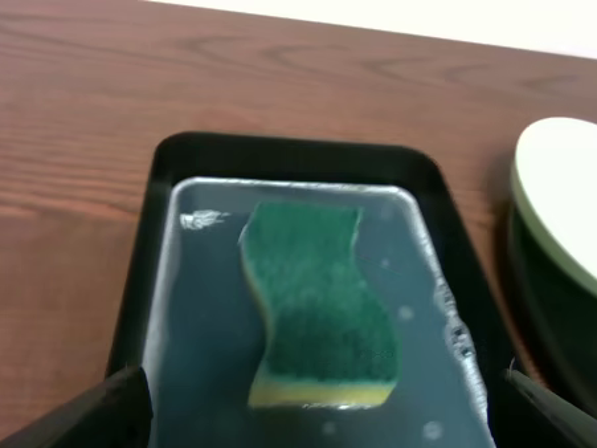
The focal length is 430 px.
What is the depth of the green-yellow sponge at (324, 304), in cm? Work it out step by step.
Real size ≈ 6.5 cm
Edges: (258, 308), (380, 301)
Size in the image = √((380 − 258)² + (308 − 301)²) = 122 px
Distance from the camera = focal length × real size / size in the image = 430 × 6.5 / 122 = 22.9 cm
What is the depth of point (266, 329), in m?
0.22
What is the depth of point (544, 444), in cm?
7.5
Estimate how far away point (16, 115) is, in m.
0.32
